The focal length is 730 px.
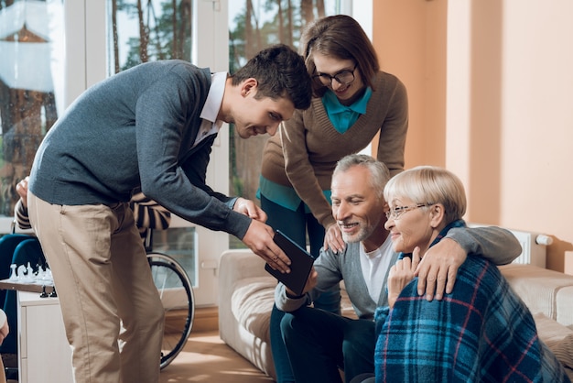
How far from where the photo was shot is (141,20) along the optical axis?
425 cm

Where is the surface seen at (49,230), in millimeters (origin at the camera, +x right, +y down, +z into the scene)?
(-659, 108, 2029)

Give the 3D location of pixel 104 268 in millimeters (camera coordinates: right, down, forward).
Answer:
(-521, 222, 2088)

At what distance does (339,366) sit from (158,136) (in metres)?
1.04

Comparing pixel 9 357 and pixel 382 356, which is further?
pixel 9 357

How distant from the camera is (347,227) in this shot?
229 centimetres

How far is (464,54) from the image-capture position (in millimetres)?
4168

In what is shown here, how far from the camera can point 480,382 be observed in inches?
59.8

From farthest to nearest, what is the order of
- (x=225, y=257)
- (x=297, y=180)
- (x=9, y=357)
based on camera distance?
(x=225, y=257) → (x=9, y=357) → (x=297, y=180)

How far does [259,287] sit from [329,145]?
1.15 metres

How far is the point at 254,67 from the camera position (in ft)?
6.64

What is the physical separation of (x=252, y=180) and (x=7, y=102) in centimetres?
150

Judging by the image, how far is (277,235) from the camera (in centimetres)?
204

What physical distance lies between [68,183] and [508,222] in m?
2.52

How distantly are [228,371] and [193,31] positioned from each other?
2.03m

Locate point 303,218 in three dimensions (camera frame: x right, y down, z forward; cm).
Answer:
(7, 10, 283)

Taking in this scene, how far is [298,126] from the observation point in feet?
8.77

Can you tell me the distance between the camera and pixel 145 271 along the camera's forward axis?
2.36 m

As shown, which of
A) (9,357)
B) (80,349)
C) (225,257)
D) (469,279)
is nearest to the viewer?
(469,279)

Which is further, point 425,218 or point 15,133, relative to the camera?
point 15,133

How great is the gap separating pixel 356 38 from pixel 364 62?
9 centimetres

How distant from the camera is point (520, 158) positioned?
3711 millimetres
